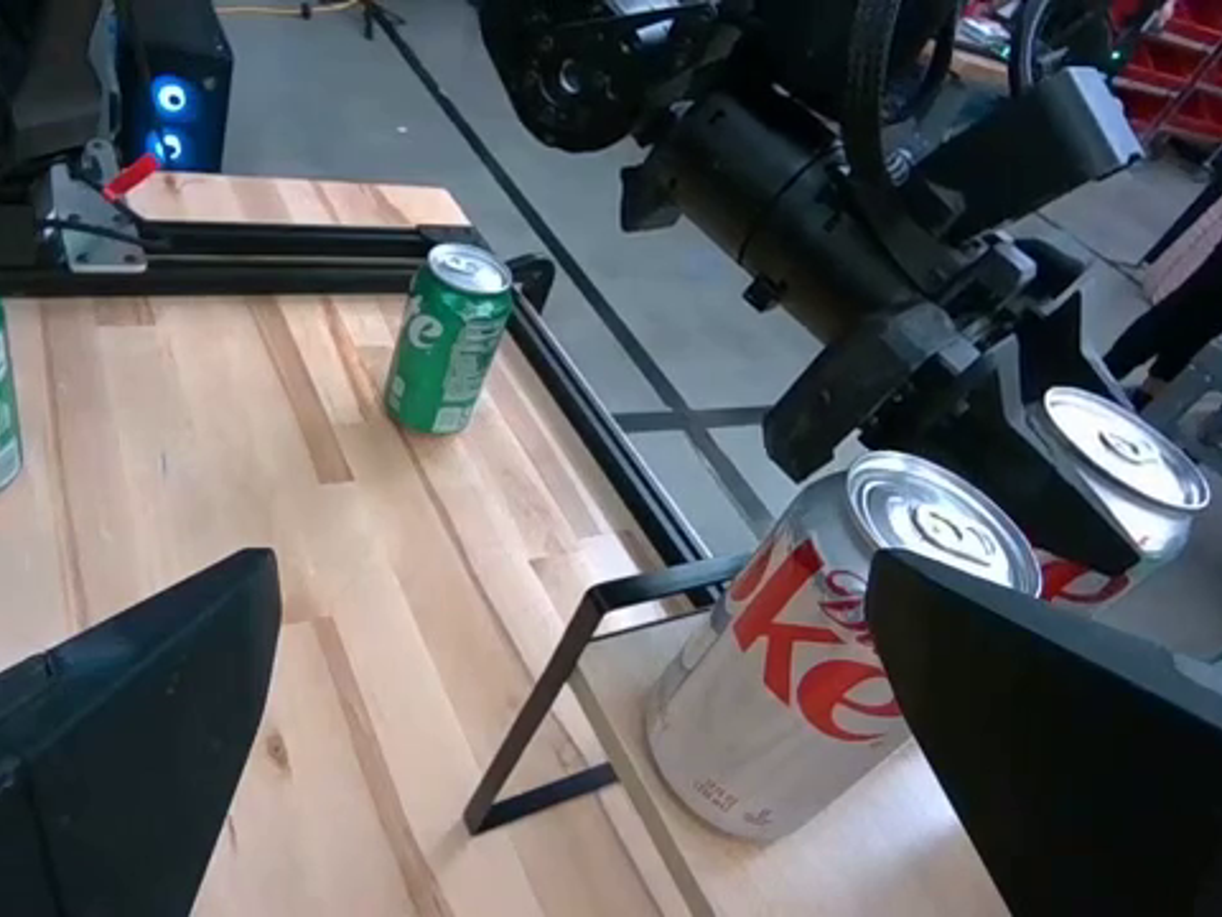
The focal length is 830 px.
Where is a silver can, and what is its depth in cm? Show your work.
Pixel: (772, 717)
Opposite edges: (686, 801), (968, 487)
Span in the image = sqrt((968 - 686)^2 + (801 - 487)^2) = 422 px
Actual span ≈ 12.6 cm
Distance from the camera = focal length * actual span / span in the image = 830 * 12.6 / 422 = 24.8 cm
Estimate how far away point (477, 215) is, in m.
2.616
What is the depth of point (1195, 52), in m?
4.903
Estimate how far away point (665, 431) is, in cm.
208.0
